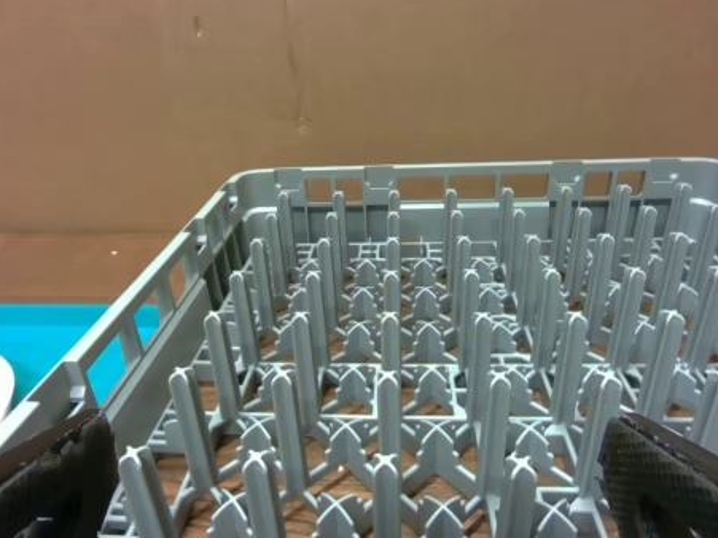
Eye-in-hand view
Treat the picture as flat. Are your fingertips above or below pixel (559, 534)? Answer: above
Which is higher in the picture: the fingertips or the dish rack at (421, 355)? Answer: the dish rack at (421, 355)
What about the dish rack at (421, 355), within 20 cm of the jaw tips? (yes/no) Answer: no
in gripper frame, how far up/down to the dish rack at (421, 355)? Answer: down: 16.3 cm
